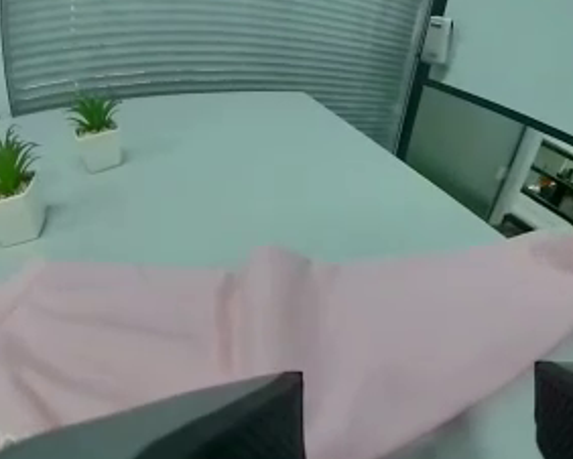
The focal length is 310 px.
What's the straight distance from the surface at column 149, row 338 over to the surface at column 175, row 120? [centimetres] Return JSON. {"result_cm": 43.8}
Using depth, how far is the surface at column 421, row 370 from the surface at column 196, row 68? [centimetres] Return JSON. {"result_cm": 78.4}
Which is nearest the camera out of the surface at column 557, row 399 and the surface at column 175, row 120? Return JSON. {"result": "surface at column 557, row 399"}
Say the depth of the surface at column 385, row 232. [centimetres] Return JSON. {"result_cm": 28.3}
Let me know the depth of the surface at column 196, row 68. [centimetres] Return JSON. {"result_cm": 71.9}
Which is nearest the camera out of the surface at column 362, row 37 and the surface at column 421, row 370? Return JSON. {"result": "surface at column 421, row 370"}
Kindly provide the distance between the surface at column 385, row 232 and the surface at column 557, row 399. [centimetres] Return JSON. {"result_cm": 23.6}
